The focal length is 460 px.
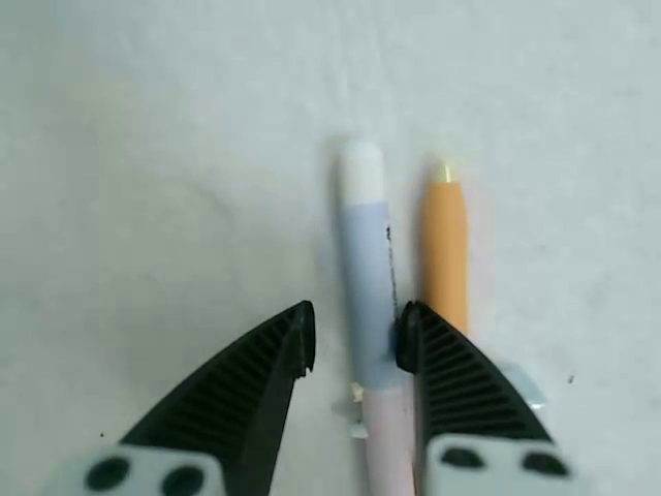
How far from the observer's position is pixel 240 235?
13.5 centimetres

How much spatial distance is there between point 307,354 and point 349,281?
24 mm

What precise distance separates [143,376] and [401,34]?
0.126 meters

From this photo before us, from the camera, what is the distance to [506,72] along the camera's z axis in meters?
0.121

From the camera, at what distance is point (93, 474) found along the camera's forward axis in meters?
0.075

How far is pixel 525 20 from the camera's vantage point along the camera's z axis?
0.118m

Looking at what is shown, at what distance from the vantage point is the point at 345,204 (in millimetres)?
127

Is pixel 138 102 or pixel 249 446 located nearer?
pixel 249 446

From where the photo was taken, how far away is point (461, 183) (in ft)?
0.416

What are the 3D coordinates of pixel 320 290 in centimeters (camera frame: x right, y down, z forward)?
(-0.6, 1.3, 13.8)

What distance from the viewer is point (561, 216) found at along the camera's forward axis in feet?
0.424

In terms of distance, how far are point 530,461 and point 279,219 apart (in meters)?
0.086

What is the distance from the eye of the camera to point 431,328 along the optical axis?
0.384ft

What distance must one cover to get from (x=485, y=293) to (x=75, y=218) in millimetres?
121

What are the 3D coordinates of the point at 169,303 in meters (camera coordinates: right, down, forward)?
(-0.052, 0.017, 0.141)

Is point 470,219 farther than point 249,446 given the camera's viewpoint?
Yes

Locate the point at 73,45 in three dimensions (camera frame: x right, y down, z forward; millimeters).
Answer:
(-71, -54, 124)

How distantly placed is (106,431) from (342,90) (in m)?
0.131

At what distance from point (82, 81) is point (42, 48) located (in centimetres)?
1.4

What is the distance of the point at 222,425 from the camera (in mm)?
87
